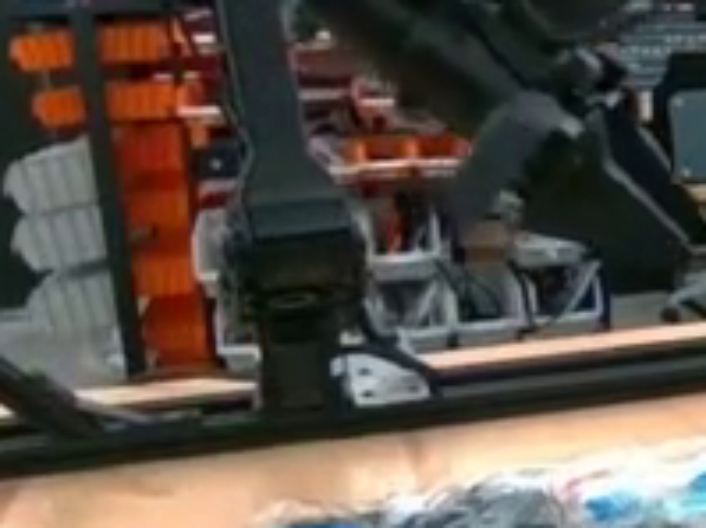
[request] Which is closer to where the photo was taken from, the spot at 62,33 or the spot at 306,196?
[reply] the spot at 306,196
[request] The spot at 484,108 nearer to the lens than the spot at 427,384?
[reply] yes
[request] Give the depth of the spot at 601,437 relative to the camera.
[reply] 0.682 m
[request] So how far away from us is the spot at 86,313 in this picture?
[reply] 2.862 m
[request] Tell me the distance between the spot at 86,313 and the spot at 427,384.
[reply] 2.207 m
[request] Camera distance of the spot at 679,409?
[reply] 0.719 m
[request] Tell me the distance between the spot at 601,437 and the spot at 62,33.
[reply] 2.079 m
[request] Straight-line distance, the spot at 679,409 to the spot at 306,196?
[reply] 0.268 m
